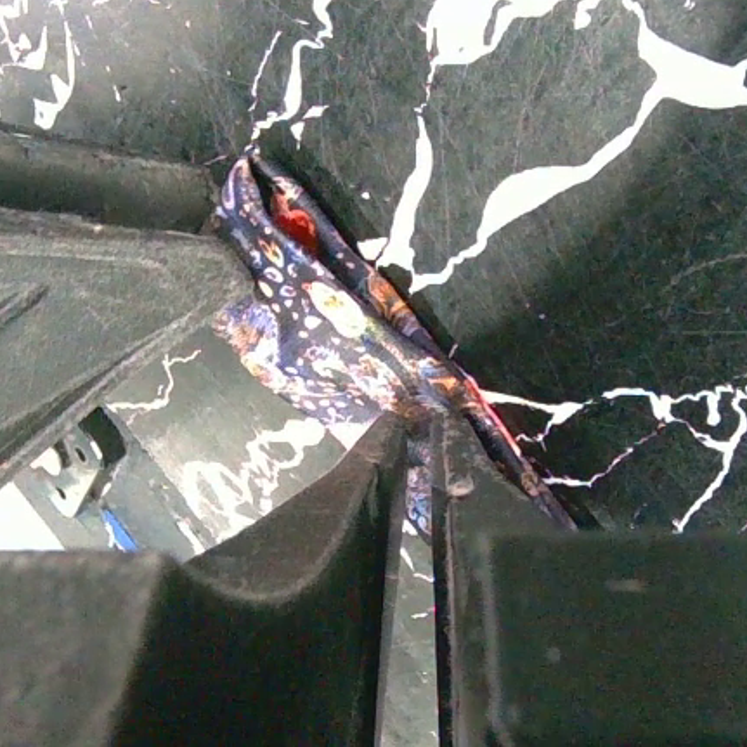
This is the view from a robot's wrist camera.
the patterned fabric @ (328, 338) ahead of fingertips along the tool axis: 14 millimetres.
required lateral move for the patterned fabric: Left.
